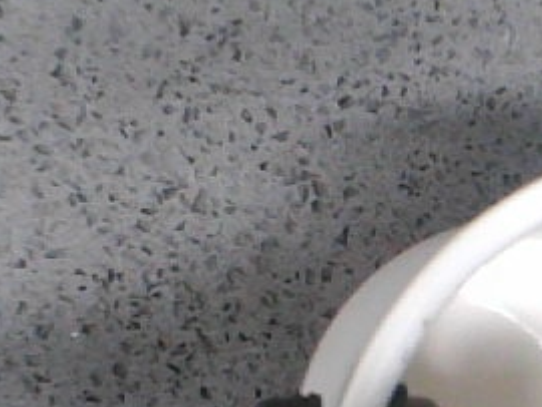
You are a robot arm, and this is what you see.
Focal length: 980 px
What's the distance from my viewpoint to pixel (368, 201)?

198 millimetres

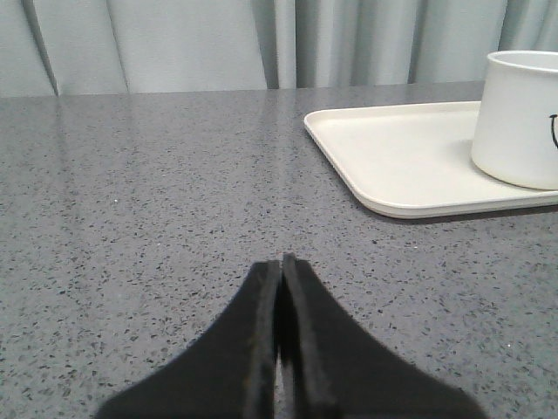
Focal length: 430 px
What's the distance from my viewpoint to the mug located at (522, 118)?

298 millimetres

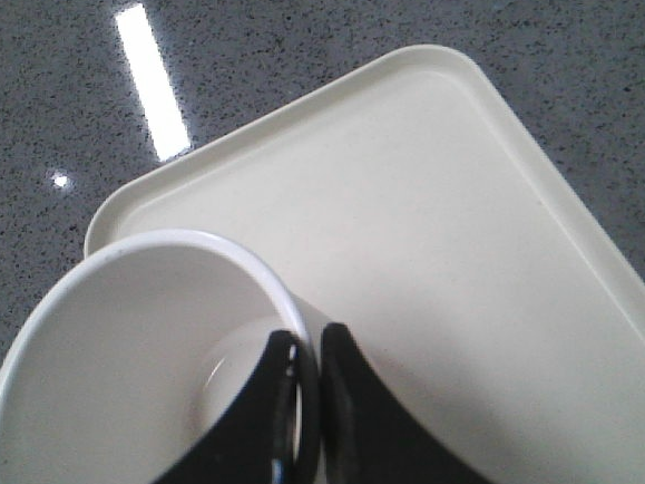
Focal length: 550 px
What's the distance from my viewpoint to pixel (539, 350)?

228 millimetres

